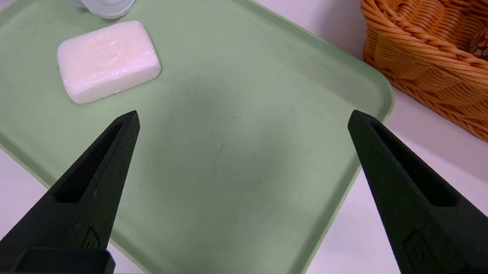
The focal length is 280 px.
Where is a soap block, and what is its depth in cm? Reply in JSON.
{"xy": [109, 59], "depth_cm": 24.7}
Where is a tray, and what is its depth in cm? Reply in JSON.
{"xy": [242, 83], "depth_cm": 27.4}
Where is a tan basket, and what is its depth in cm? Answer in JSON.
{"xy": [420, 57], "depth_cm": 20.0}
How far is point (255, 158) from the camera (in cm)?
24.6
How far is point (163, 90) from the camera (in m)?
0.268
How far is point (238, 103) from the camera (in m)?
0.265
